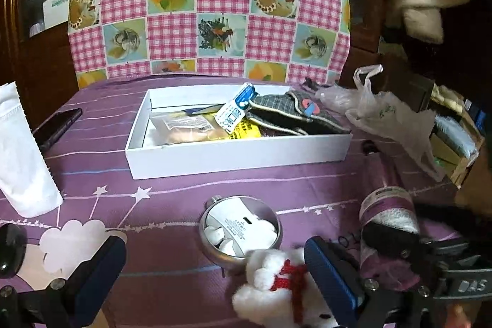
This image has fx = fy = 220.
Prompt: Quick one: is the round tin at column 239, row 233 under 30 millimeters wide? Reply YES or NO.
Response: NO

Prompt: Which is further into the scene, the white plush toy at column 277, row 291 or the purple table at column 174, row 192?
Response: the purple table

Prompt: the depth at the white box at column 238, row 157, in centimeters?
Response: approx. 22.4 centimeters

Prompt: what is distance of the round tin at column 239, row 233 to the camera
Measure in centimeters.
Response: approx. 15.2 centimeters

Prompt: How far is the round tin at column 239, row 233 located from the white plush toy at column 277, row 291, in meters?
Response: approx. 0.056 meters

